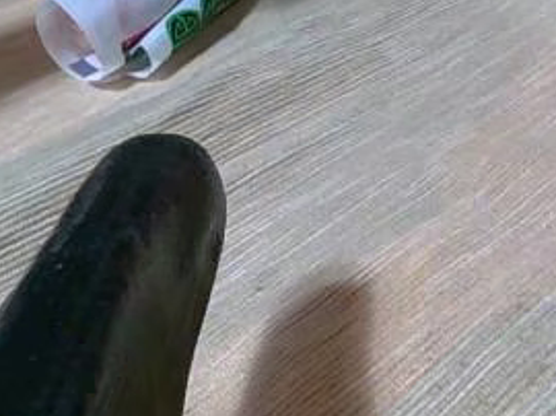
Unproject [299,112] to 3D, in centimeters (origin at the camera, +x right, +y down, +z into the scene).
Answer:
(0.6, -2.3, 20.0)

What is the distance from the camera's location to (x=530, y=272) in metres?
0.132

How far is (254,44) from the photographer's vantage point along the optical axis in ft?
0.799

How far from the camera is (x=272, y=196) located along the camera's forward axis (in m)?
0.171

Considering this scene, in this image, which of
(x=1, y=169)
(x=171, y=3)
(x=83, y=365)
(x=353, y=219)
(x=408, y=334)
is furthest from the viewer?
(x=171, y=3)

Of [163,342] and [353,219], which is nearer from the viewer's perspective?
[163,342]

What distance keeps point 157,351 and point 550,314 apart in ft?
0.222

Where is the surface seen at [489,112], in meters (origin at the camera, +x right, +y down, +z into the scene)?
(0.047, -0.021, 0.177)

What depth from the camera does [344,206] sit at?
0.530 ft

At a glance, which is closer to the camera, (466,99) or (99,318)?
(99,318)

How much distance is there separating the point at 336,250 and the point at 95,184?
0.223ft

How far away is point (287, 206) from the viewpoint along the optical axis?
167 mm

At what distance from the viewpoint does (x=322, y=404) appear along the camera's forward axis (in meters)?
0.121

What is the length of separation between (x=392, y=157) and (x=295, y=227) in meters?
0.028

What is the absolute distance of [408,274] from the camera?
13.9cm

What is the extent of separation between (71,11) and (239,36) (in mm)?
50

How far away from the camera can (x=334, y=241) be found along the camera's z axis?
15.3 cm

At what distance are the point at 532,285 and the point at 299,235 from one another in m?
0.047

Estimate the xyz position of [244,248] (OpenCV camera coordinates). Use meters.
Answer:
(-0.006, 0.007, 0.159)

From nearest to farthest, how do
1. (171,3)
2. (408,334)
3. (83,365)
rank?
1. (83,365)
2. (408,334)
3. (171,3)

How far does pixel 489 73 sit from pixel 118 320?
0.473 ft

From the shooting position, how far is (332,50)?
0.744 ft
